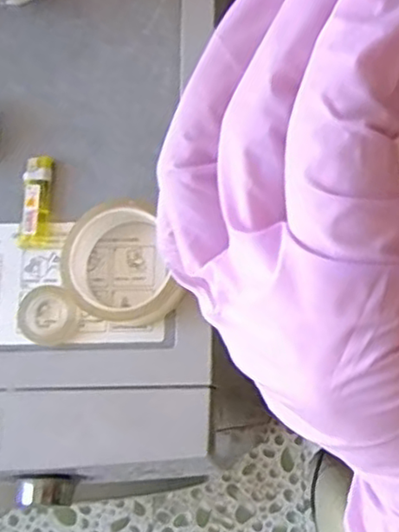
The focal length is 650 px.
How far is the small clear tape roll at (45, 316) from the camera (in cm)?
51.1
